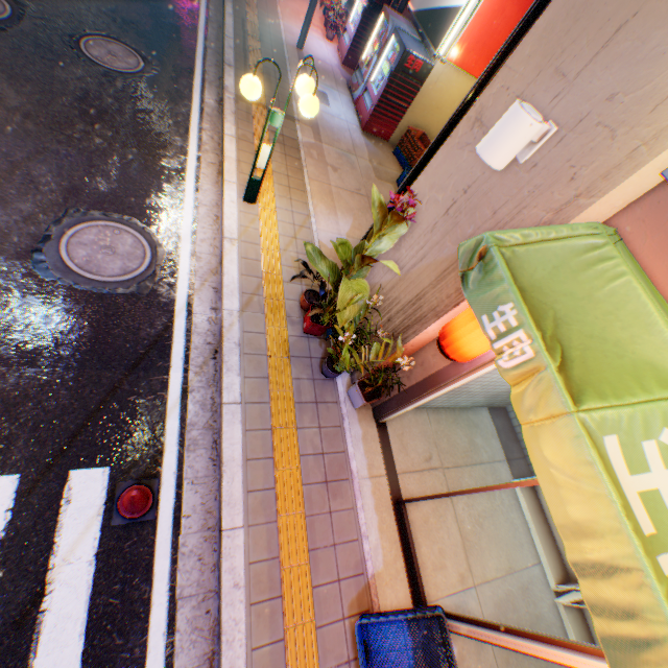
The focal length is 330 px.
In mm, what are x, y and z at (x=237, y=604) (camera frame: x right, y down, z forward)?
(-950, 2664, 3285)

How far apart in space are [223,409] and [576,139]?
4.29m

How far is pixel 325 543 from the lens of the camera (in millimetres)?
3902

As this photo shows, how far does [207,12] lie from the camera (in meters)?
9.16

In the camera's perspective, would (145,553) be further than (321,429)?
No

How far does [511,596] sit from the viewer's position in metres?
4.63

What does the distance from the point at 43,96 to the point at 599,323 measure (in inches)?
320

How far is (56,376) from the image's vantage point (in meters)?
3.70

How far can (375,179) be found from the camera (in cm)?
845

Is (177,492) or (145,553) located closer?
(145,553)

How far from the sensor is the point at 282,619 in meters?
3.39

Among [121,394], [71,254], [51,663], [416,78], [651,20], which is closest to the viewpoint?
[651,20]

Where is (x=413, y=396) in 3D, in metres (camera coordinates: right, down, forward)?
(1.02, 0.79, 4.27)

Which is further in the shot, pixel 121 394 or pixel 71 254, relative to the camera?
pixel 71 254

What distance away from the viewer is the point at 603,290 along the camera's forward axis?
2.19 m

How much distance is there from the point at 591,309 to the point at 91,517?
464 centimetres

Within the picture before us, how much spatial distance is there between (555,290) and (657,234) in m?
0.79

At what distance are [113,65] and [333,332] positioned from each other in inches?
271

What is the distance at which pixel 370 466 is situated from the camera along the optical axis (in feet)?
15.2

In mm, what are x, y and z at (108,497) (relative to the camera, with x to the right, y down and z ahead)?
(-2305, 1666, 3406)

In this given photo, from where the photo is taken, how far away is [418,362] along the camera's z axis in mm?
4254

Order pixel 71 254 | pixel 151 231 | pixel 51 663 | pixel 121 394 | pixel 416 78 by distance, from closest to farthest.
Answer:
pixel 51 663 → pixel 121 394 → pixel 71 254 → pixel 151 231 → pixel 416 78

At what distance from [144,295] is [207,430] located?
2.06 meters
